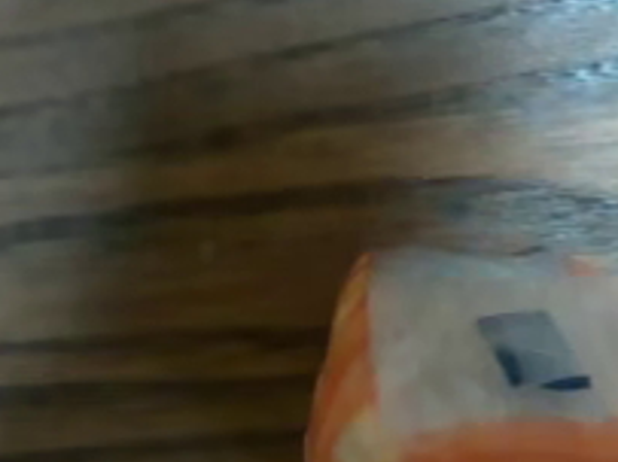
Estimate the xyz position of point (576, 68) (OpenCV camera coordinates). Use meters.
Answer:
(0.027, -0.017, 0.098)

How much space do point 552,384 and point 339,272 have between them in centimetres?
4.1

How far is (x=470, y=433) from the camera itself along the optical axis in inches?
2.28

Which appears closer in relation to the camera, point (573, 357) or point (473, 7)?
point (573, 357)

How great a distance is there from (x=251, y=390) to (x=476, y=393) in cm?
4.6

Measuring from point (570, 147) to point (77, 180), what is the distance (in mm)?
49

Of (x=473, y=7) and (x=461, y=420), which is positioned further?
(x=473, y=7)

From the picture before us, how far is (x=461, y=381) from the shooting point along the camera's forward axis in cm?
6.5

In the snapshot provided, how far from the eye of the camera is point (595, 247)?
0.329ft

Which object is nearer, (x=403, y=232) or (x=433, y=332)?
(x=433, y=332)

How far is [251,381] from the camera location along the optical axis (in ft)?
0.344

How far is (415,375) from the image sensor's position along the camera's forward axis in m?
0.066

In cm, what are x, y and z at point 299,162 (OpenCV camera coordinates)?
(0.0, -0.7, 10.1)

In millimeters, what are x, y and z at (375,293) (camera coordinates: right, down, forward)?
(6, 6, 87)

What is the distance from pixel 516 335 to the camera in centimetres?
7.4

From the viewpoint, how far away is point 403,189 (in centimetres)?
10.1

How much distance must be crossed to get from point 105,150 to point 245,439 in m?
0.033

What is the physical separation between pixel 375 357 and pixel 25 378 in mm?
49

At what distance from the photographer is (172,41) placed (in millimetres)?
100

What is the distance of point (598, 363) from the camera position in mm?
67
